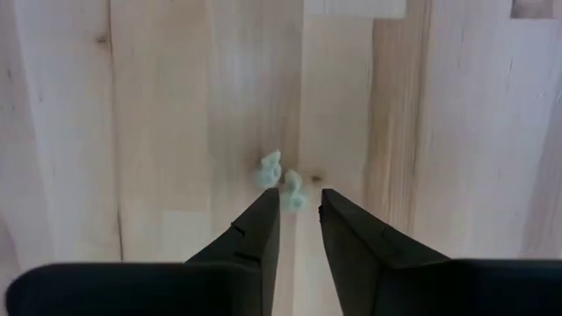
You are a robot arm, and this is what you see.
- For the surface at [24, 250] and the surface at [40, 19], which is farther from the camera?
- the surface at [24, 250]
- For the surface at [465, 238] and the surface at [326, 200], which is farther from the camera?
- the surface at [465, 238]
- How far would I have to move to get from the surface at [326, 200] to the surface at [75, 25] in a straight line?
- 0.138 m
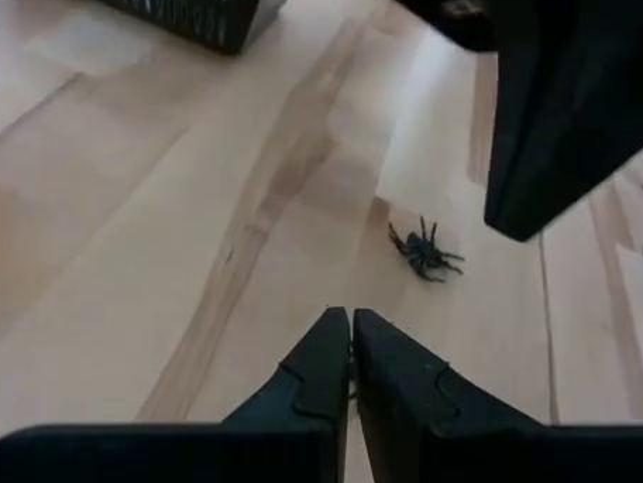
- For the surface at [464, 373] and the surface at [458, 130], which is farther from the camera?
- the surface at [458, 130]
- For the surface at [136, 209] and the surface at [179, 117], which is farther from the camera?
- the surface at [179, 117]
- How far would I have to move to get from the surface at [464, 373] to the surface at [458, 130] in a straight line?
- 0.159 m
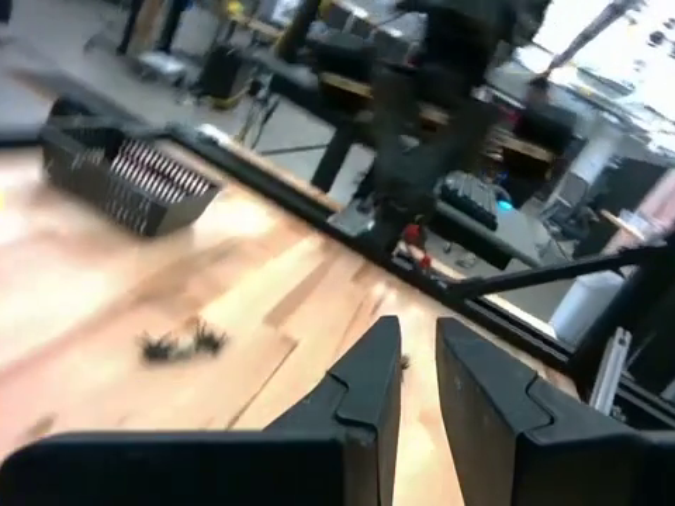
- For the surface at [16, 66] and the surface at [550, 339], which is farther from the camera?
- the surface at [16, 66]
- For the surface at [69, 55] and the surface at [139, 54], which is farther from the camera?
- the surface at [139, 54]
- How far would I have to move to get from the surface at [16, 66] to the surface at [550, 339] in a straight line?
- 3.516 m
